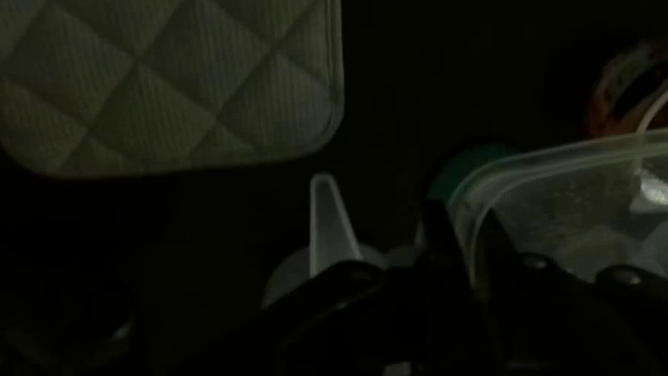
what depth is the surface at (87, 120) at 32.7 cm
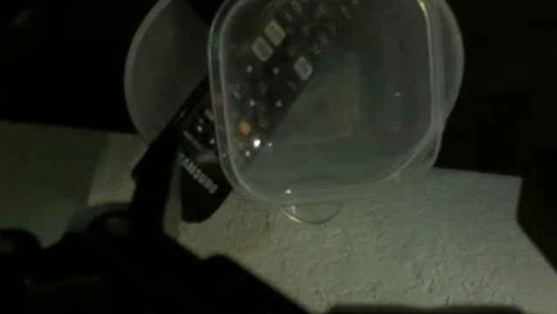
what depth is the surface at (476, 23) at 36.5 cm
